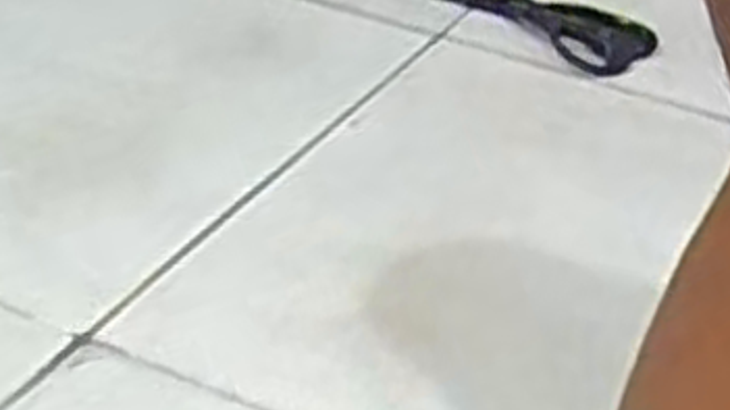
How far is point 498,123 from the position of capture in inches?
35.77

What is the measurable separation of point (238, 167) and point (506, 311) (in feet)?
0.725

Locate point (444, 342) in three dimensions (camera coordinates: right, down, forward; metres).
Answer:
(0.036, 0.063, 0.726)

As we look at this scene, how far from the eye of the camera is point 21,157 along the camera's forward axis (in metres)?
0.864

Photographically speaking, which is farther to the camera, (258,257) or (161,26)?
(161,26)

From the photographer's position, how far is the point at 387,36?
100.2 cm

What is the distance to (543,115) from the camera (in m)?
0.923

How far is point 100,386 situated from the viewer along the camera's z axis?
0.665 metres

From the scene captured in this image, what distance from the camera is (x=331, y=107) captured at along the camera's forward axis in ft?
3.115

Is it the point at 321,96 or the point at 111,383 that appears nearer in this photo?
the point at 111,383

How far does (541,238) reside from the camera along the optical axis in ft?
2.620

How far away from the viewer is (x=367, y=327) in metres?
0.728

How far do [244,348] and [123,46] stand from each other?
1.052 ft

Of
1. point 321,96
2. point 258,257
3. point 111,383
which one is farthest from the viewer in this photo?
point 321,96

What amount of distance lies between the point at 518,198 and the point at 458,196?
0.032 meters

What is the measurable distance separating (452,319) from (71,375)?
182 millimetres

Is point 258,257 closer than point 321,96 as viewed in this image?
Yes

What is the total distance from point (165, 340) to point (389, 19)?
390 mm

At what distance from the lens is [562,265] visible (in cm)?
77.9

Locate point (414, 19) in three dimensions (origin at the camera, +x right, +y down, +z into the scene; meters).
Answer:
(0.033, -0.122, 1.030)

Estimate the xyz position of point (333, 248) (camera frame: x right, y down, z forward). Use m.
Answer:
(-0.015, 0.021, 0.772)

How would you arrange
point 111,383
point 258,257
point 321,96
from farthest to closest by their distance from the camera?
point 321,96 > point 258,257 > point 111,383

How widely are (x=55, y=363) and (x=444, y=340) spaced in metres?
0.178
